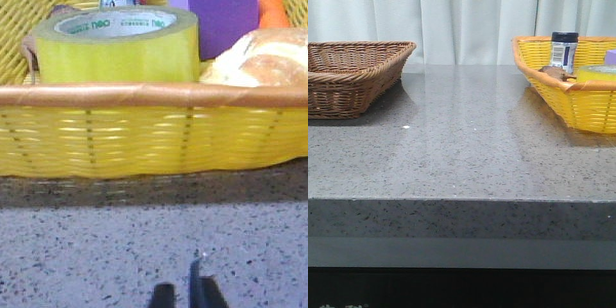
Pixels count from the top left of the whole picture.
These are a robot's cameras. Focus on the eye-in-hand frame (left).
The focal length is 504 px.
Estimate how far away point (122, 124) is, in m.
0.244
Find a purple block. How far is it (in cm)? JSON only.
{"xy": [211, 0], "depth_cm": 39.5}
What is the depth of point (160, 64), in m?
0.309
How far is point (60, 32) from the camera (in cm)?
32.8
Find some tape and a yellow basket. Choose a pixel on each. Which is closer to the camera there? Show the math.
Tape: at (119, 45), depth ≈ 29.8 cm
Yellow basket: at (160, 136), depth ≈ 25.3 cm
Compare the depths: 25.3 < 29.8
Closer to the camera: yellow basket
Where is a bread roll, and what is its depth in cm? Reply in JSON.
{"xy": [272, 60], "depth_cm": 28.7}
